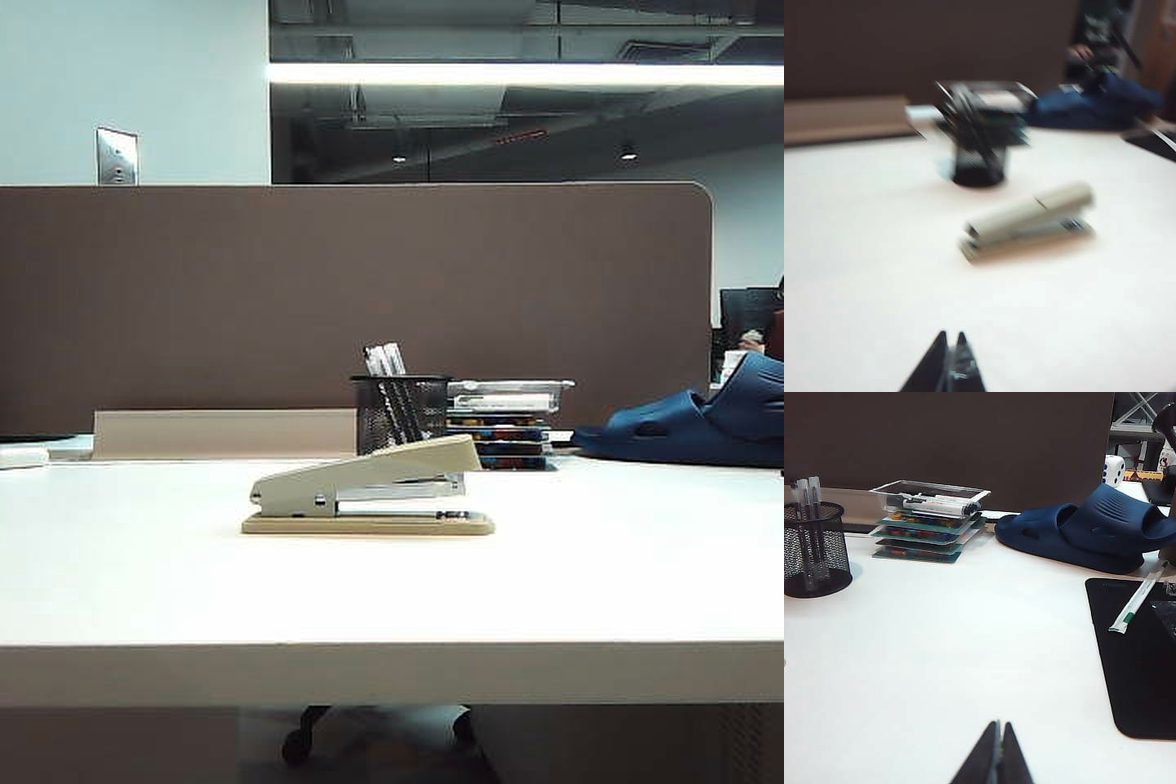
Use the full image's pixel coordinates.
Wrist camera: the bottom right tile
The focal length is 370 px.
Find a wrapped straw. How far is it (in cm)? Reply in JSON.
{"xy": [1137, 597], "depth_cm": 48.5}
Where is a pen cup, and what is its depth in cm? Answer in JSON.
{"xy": [809, 549], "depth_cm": 44.1}
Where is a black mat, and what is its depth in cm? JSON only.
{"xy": [1140, 662], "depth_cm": 37.8}
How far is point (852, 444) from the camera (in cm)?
71.9
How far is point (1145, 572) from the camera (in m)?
0.583
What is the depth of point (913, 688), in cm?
33.1
